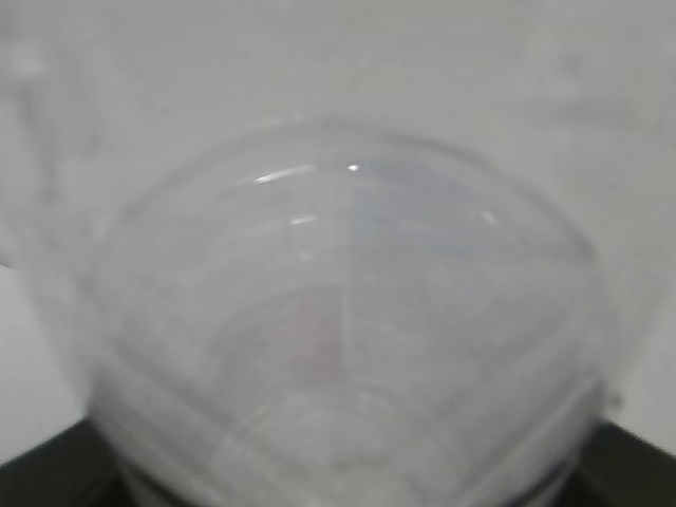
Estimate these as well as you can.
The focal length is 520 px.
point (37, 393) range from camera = 37.4 centimeters
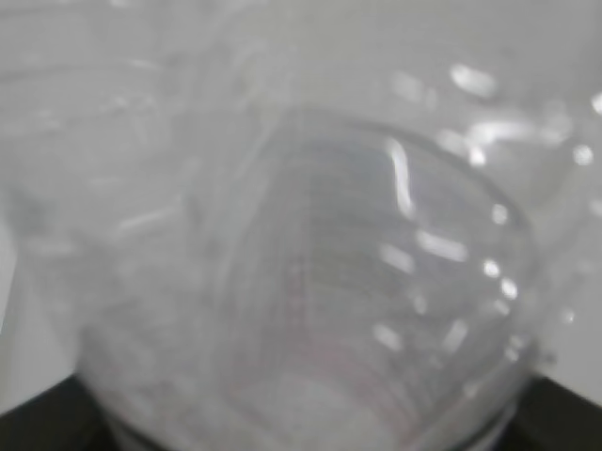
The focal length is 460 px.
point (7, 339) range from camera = 36.7 centimeters
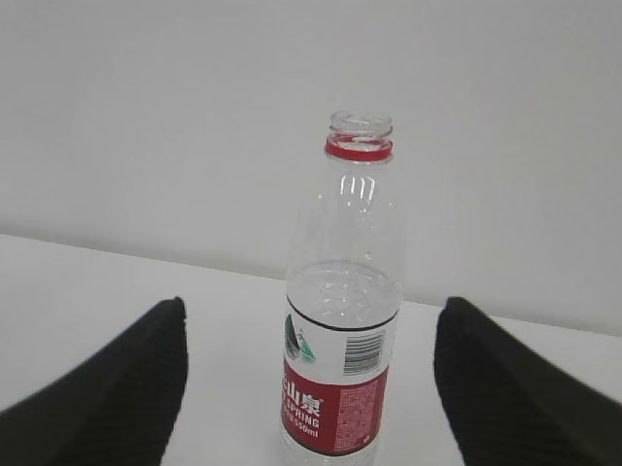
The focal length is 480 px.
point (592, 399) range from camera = 7.4 centimeters
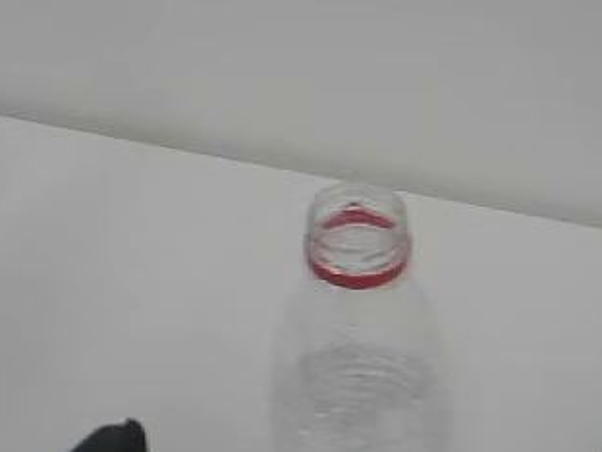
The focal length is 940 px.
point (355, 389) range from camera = 29.3 centimeters
